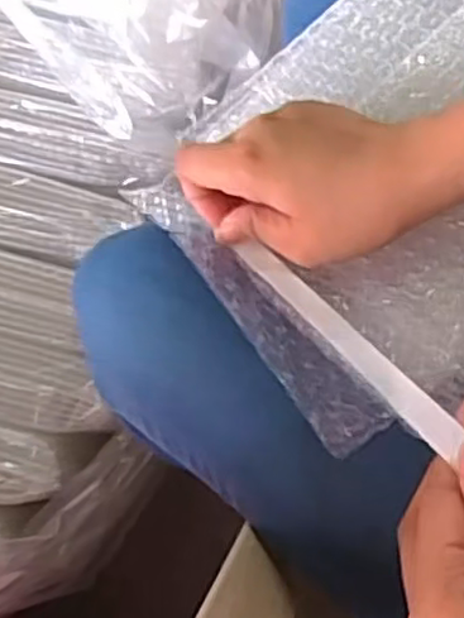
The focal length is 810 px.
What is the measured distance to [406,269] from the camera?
36.9cm

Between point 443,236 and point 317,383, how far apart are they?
0.091 meters

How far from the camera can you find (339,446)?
34.6 centimetres

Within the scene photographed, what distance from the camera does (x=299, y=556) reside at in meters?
0.381

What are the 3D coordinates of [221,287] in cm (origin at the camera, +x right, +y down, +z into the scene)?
(-0.4, -1.0, 38.6)

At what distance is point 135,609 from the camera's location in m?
1.022

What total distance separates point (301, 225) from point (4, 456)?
479 millimetres

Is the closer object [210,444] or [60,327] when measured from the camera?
[210,444]

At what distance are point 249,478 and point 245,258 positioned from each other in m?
0.104

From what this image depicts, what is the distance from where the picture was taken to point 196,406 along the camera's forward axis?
0.384 meters

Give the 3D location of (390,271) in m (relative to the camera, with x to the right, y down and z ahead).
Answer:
(0.074, -0.018, 0.371)

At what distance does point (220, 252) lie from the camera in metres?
0.402

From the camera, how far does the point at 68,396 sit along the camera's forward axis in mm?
755

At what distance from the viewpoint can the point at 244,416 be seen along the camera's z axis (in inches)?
14.83

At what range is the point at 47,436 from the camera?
2.472 feet

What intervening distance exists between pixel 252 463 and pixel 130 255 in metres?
0.118

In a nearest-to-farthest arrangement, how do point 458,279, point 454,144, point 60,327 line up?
point 454,144 → point 458,279 → point 60,327

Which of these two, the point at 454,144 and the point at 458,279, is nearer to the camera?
the point at 454,144

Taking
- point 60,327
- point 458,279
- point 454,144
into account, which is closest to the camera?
point 454,144

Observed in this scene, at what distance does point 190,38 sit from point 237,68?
63 mm

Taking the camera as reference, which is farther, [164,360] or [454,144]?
[164,360]

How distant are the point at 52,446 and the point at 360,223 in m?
0.483

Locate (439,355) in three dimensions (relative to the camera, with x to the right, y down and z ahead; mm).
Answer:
(89, 20, 341)
